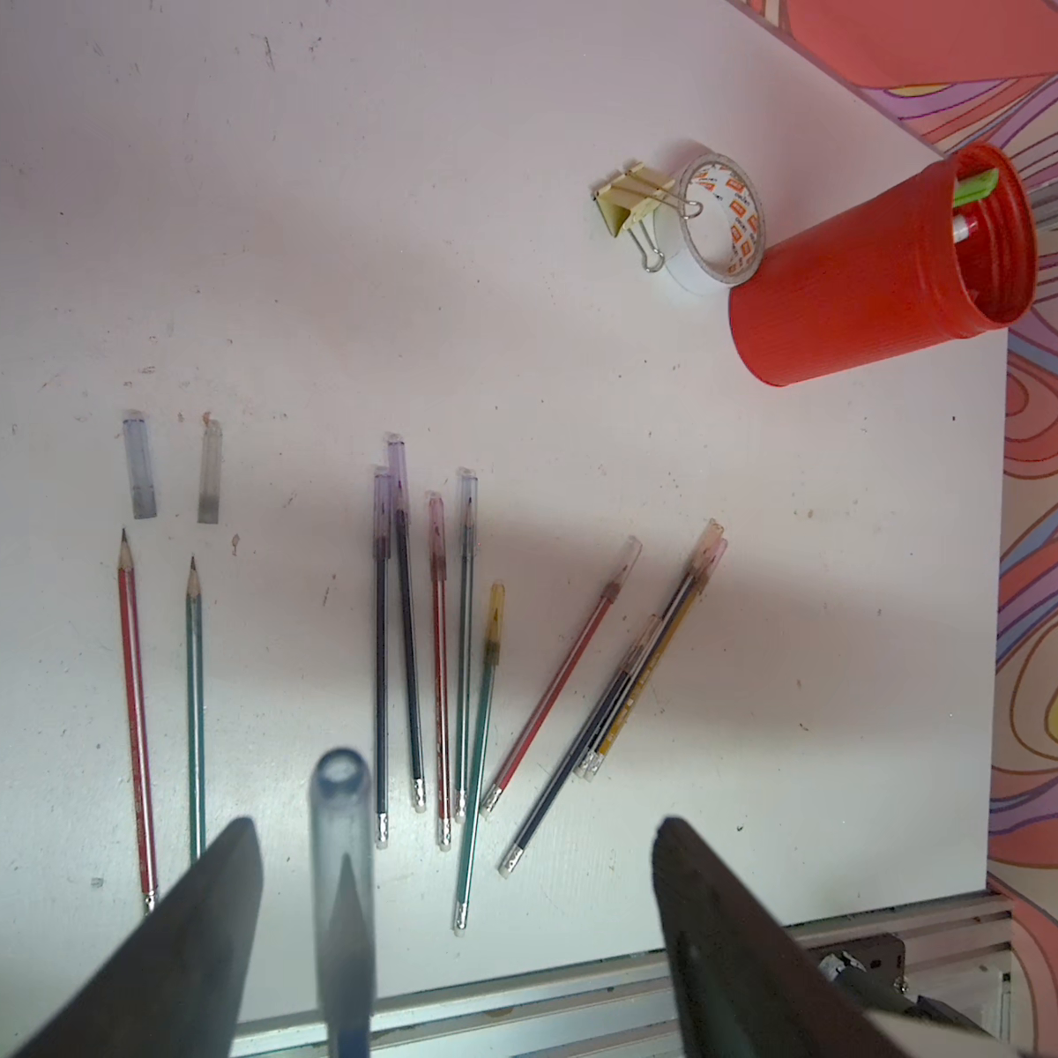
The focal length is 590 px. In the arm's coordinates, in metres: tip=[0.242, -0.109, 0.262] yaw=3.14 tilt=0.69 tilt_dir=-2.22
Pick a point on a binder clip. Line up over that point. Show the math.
Binder clip: pixel (629, 197)
Spot straight below the gripper: (249, 646)
Offset right in the picture ≈ 0.244 m
Offset up in the picture ≈ 0.279 m
Picture right, in the arm's axes = (cos(yaw), sin(yaw)) = (cos(3.14), sin(3.14)) = (-1.000, 0.002)
Picture up, in the arm's axes = (-sin(yaw), cos(yaw)) = (-0.002, -1.000)
Move = offset right × picture right + offset up × picture up = 0.244 × (-1.000, 0.002) + 0.279 × (-0.002, -1.000) = (-0.245, -0.279) m
New position = tip + move = (0.242, -0.109) + (-0.245, -0.279) = (-0.003, -0.388) m
Length of the move = √((-0.245)² + (-0.279)²) = 0.371 m
Already lined up (within 0.02 m)? 0.371 ≥ 0.02, so no
